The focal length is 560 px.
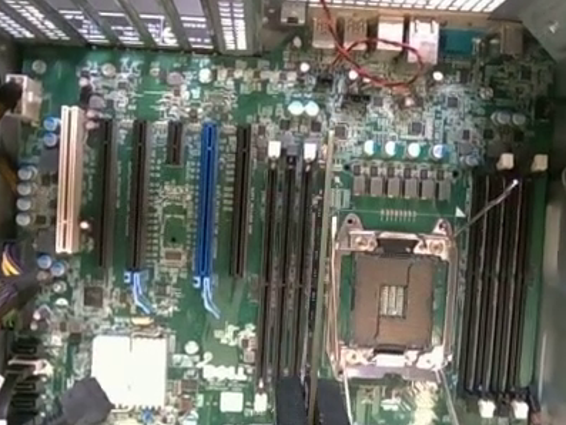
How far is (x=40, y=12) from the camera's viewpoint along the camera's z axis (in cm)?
27.7

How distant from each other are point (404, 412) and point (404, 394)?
12 millimetres

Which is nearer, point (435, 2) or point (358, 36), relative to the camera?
point (435, 2)

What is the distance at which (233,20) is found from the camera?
274 mm

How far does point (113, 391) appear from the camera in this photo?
329 millimetres

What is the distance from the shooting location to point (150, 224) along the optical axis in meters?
0.336

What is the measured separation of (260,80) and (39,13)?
126 mm

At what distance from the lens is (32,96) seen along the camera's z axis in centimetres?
31.3

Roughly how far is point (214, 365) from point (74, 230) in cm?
11.6

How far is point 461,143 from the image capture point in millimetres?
345

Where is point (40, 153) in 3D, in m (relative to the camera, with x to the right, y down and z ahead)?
(-0.144, -0.035, 0.330)

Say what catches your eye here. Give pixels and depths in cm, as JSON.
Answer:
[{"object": "silver processor socket", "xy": [392, 300], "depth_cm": 34.3}]

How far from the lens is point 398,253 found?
1.122 feet

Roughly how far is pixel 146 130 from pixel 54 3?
0.085 metres

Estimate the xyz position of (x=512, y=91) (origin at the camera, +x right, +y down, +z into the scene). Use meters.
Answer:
(0.139, -0.073, 0.348)

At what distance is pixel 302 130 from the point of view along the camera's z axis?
0.340m

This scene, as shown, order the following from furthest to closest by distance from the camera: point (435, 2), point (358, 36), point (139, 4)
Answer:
point (358, 36) > point (435, 2) > point (139, 4)

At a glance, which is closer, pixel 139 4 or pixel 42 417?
pixel 139 4
